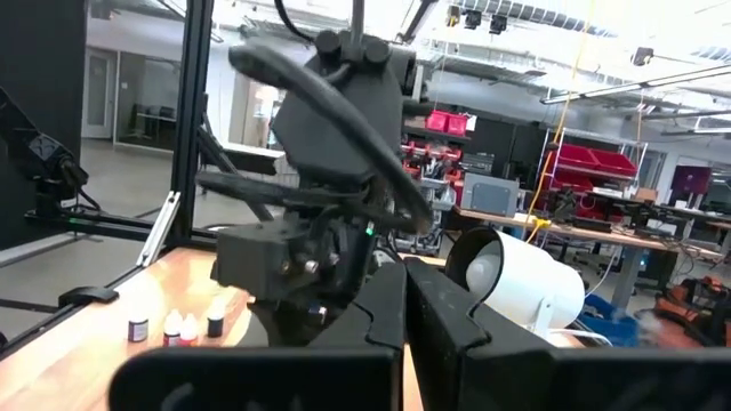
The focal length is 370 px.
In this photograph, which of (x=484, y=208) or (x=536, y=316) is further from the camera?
(x=484, y=208)

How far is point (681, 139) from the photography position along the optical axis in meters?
4.812

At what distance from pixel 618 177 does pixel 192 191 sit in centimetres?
408.6

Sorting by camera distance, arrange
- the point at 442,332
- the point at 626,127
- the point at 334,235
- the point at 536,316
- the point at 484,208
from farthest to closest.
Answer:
1. the point at 626,127
2. the point at 484,208
3. the point at 536,316
4. the point at 334,235
5. the point at 442,332

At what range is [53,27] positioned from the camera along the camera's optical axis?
7.457 feet

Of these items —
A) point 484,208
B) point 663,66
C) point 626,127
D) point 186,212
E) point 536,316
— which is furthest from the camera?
point 626,127

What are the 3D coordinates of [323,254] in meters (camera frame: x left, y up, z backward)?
(0.026, -0.028, -0.219)

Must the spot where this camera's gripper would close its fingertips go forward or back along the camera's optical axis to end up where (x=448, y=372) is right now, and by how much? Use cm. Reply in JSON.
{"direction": "back", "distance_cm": 4.3}

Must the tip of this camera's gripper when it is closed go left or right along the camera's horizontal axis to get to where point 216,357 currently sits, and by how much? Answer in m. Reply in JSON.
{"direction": "left", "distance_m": 0.025}

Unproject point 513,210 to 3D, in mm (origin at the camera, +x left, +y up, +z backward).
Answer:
(-906, -23, -2303)

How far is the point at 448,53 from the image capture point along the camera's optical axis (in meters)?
4.639

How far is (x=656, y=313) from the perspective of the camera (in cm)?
242.6

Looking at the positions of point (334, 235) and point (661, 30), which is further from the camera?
point (661, 30)

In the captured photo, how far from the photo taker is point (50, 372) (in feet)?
1.143

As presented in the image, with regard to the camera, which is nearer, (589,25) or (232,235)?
(232,235)

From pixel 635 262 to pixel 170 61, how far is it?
5.308 metres

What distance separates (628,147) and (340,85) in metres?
5.934

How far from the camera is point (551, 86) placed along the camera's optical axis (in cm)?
480.0

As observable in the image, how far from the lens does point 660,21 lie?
367.1cm

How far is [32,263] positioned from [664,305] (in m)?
4.001

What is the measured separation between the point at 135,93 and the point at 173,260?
4939mm

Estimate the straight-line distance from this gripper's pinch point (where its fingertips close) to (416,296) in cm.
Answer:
2.4

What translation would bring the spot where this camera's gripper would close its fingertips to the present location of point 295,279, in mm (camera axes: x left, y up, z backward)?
(50, -21, -93)

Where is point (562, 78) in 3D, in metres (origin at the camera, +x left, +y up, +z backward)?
(-2.524, 1.672, -4.771)

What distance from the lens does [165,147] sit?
15.492 ft

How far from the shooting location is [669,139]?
15.950 feet

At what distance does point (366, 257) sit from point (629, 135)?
6.083 meters
